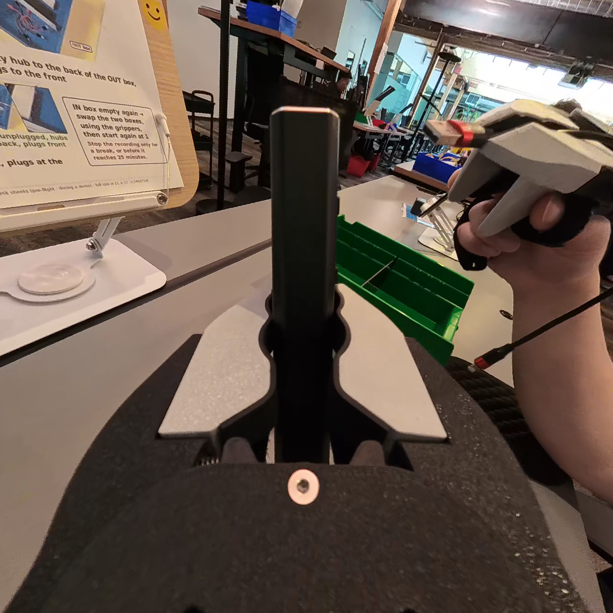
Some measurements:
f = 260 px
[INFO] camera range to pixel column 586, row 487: 292 mm.
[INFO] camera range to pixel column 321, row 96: 1384 mm.
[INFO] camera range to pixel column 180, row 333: 334 mm.
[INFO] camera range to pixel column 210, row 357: 83 mm.
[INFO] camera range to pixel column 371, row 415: 66 mm.
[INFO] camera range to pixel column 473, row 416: 67 mm.
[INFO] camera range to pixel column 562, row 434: 287 mm.
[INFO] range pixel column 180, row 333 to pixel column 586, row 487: 512 mm.
